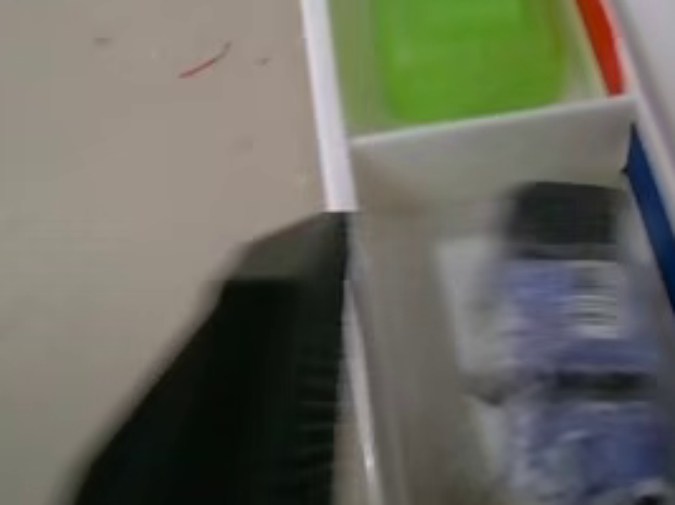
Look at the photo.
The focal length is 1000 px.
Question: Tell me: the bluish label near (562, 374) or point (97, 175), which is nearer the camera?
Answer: the bluish label near (562, 374)

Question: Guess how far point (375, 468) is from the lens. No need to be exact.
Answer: approximately 11 centimeters

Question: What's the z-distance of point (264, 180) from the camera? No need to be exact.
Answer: approximately 14 centimeters

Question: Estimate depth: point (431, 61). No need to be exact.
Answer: approximately 13 centimeters

